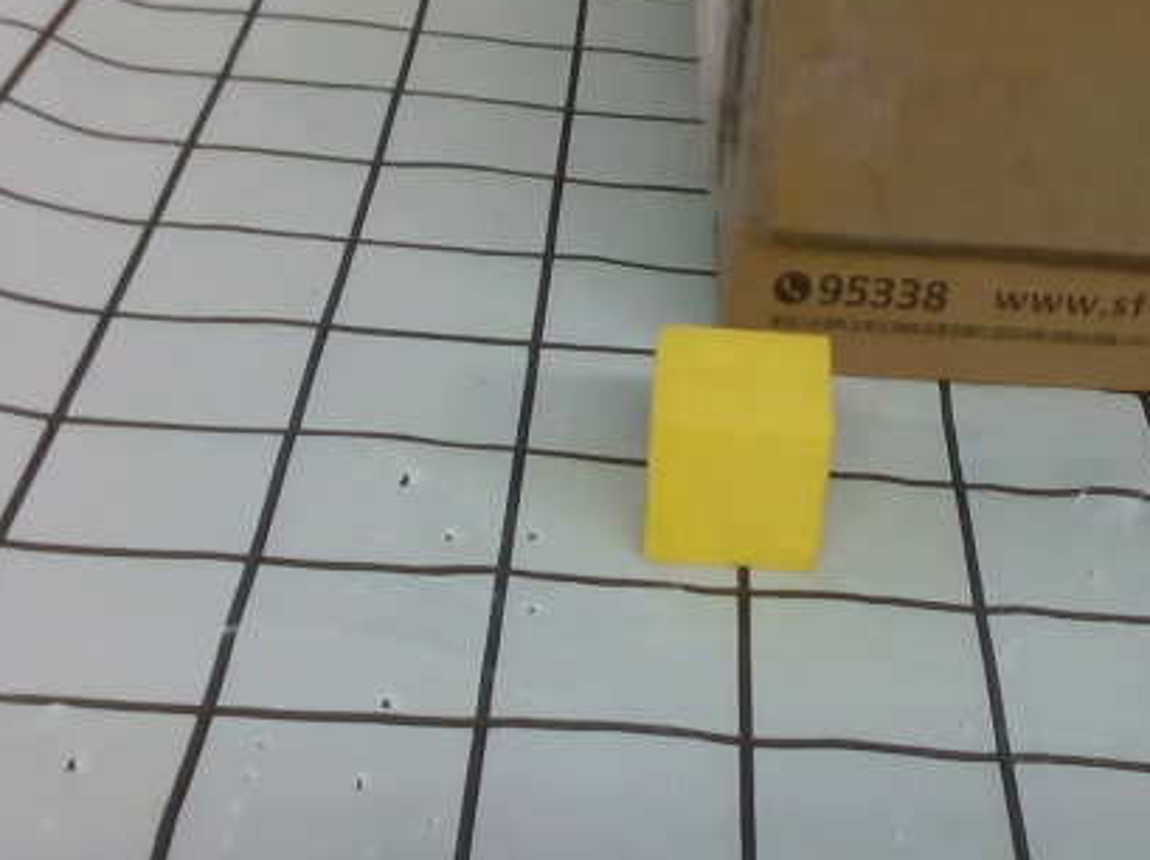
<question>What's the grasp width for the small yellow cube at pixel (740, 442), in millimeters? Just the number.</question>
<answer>36</answer>
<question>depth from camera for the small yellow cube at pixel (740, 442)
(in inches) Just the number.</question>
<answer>12.9</answer>
